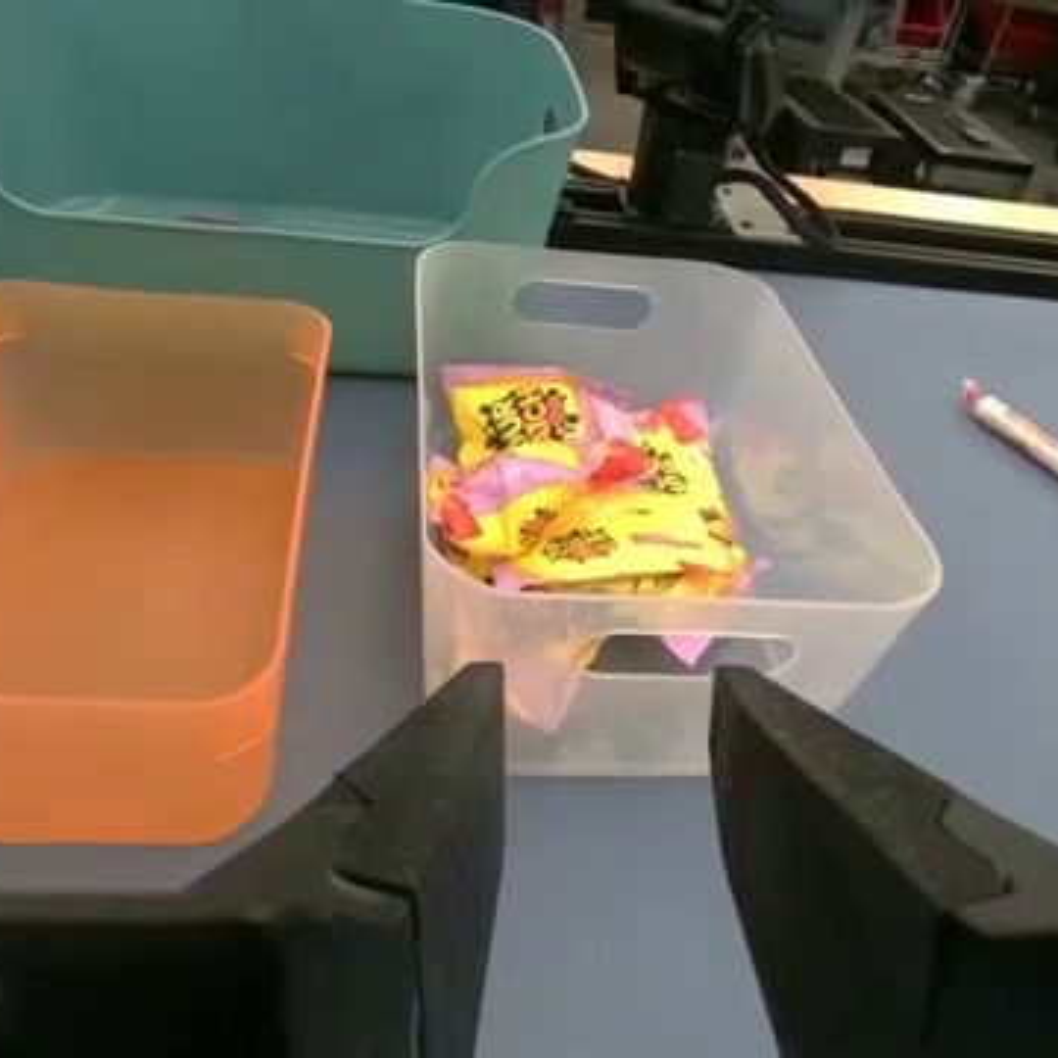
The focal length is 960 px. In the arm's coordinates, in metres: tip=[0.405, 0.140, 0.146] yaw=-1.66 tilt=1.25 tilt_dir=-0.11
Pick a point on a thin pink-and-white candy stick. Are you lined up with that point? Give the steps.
Thin pink-and-white candy stick: at (994, 412)
Spot straight below the gripper: below the image
Offset right in the image ~ 0.231 m
Offset up in the image ~ 0.334 m
Image right, in the arm's axes = (cos(yaw), sin(yaw)) = (cos(-1.66), sin(-1.66)) = (-0.089, -0.996)
Image up, in the arm's axes = (-sin(yaw), cos(yaw)) = (0.996, -0.089)
Move = offset right * image right + offset up * image up = 0.231 * (-0.089, -0.996) + 0.334 * (0.996, -0.089) = (0.312, -0.260) m
Goal = tip + move = (0.405, 0.140) + (0.312, -0.260) = (0.717, -0.120) m
Distance to move = sqrt(0.312**2 + (-0.260)**2) = 0.406 m
Lined up (within 0.02 m)? 0.406 >= 0.02, so no
